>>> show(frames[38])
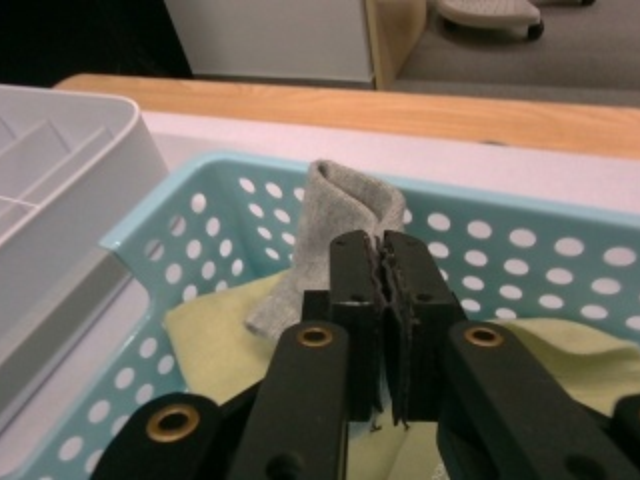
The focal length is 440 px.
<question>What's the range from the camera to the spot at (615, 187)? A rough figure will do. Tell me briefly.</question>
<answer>It's 249mm away.</answer>
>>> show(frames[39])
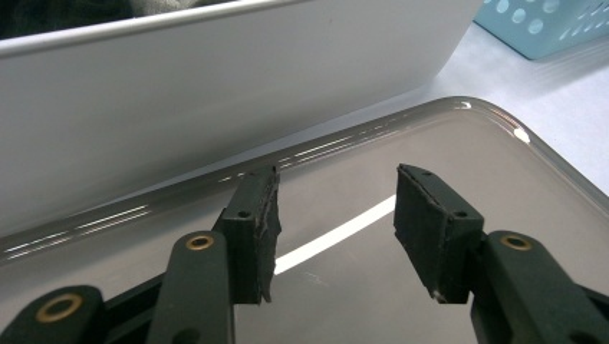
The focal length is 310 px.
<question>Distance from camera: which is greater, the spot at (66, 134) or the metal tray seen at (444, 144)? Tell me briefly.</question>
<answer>The metal tray seen at (444, 144) is the more distant one.</answer>
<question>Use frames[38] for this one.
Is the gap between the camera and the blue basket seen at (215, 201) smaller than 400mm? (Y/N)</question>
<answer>Y.</answer>
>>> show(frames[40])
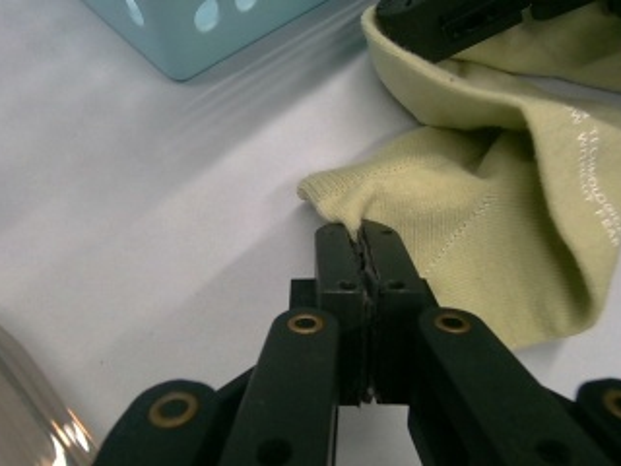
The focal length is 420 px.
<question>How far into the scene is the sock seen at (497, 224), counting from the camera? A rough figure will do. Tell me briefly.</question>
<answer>Around 98mm.</answer>
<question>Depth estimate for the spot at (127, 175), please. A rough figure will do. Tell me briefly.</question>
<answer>I'd say 120mm.</answer>
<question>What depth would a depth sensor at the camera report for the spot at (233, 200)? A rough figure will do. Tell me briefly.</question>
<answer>The camera is 121mm from the spot at (233, 200).</answer>
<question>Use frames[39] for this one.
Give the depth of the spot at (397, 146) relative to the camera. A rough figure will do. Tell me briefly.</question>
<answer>The camera is 168mm from the spot at (397, 146).</answer>
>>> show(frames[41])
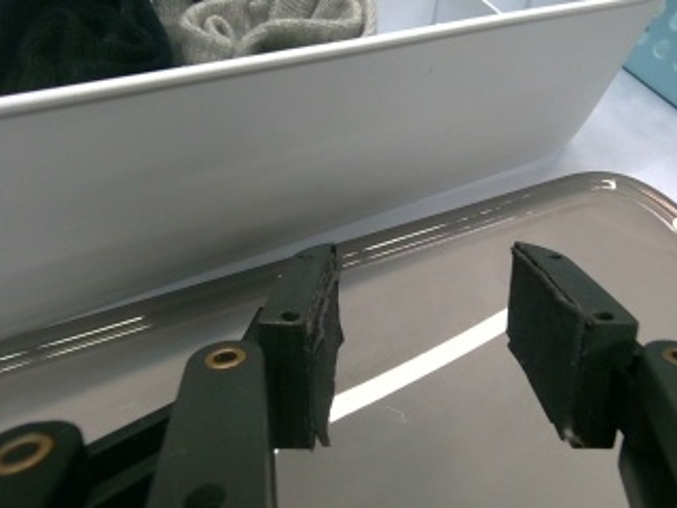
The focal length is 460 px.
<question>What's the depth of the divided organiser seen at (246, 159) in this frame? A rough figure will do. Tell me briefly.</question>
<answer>I'd estimate 123mm.</answer>
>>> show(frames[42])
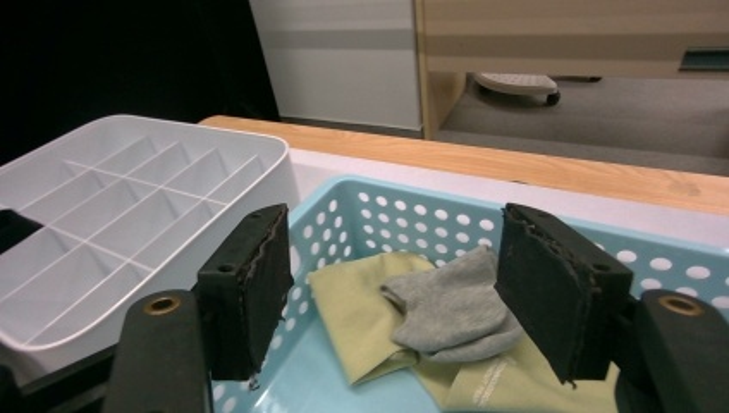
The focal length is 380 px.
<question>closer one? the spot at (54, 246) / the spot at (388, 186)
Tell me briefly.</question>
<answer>The nearer one is the spot at (388, 186).</answer>
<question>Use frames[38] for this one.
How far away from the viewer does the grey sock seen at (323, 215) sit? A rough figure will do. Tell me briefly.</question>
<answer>Its depth is about 151mm.</answer>
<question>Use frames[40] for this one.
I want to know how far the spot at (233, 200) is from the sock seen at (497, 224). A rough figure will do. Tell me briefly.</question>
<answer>Best guess: 70mm.</answer>
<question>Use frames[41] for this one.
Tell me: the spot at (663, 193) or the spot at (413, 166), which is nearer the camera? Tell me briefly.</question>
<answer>The spot at (413, 166) is the nearer one.</answer>
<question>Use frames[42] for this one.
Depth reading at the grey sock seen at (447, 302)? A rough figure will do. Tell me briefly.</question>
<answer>Close to 243mm.</answer>
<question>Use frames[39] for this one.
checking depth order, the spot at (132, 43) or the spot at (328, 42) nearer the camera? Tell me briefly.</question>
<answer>The spot at (132, 43) is nearer the lens.</answer>
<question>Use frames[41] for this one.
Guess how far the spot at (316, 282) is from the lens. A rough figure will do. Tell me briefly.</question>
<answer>It's roughly 86mm from the lens.</answer>
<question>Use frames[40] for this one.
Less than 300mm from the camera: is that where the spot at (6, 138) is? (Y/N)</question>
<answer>Y.</answer>
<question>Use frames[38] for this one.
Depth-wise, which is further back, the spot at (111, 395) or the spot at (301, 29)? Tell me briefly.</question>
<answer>The spot at (301, 29) is further away.</answer>
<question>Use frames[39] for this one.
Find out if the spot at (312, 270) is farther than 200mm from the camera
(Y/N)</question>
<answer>N.</answer>
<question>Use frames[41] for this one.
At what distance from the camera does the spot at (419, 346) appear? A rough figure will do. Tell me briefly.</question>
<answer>That's 146mm.</answer>
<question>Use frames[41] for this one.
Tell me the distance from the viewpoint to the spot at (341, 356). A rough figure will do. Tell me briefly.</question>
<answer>Depth: 143mm.</answer>
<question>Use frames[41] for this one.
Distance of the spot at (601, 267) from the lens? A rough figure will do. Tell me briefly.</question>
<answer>169mm.</answer>
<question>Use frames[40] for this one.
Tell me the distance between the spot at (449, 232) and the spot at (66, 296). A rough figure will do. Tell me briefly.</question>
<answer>I'd say 94mm.</answer>
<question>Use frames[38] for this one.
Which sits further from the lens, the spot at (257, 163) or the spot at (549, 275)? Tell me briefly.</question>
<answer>The spot at (257, 163) is further away.</answer>
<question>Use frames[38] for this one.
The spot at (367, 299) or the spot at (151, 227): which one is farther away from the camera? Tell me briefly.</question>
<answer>That would be the spot at (151, 227).</answer>
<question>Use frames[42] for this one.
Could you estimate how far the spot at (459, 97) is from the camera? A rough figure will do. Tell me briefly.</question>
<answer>About 1904mm from the camera.</answer>
